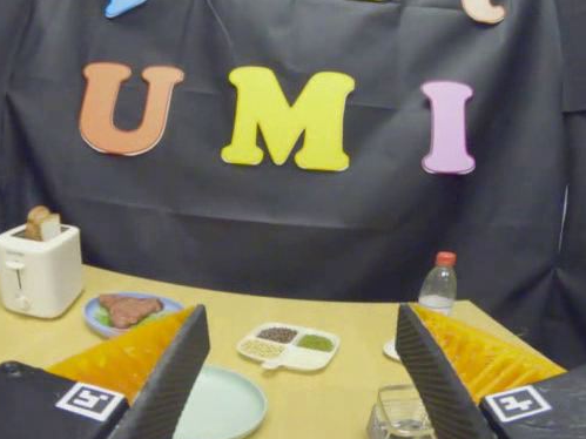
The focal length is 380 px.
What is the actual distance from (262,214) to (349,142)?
33.5 centimetres

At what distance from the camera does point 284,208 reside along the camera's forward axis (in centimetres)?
105.2

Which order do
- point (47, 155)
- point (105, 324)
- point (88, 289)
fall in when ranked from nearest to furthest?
point (105, 324) → point (88, 289) → point (47, 155)

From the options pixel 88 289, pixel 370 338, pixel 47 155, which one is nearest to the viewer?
pixel 370 338

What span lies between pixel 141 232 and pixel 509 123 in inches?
45.65

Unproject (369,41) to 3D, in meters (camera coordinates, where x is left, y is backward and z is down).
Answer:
(-0.227, -0.993, -0.601)

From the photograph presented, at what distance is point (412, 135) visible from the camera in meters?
1.03

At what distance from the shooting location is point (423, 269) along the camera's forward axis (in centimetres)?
108.0

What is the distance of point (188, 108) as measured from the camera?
3.278 ft

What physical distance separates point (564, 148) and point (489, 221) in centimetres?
36.9

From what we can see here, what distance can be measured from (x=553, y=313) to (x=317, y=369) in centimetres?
86.3

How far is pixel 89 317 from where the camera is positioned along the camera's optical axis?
61.4 cm

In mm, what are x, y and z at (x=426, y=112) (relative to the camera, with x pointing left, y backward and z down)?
(-395, -1020, -352)

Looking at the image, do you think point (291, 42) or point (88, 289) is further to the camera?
point (291, 42)

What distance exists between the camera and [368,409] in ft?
1.53

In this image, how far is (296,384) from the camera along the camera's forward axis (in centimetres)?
53.8

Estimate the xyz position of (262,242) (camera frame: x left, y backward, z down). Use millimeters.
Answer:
(85, -1055, 75)

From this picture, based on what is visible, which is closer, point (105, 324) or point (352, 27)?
point (105, 324)

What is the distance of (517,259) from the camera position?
102.0 cm

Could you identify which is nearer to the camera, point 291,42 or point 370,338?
point 370,338

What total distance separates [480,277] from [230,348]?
0.79 meters

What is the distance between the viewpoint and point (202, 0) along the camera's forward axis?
3.071 feet

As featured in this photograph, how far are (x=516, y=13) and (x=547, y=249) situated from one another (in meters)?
0.92
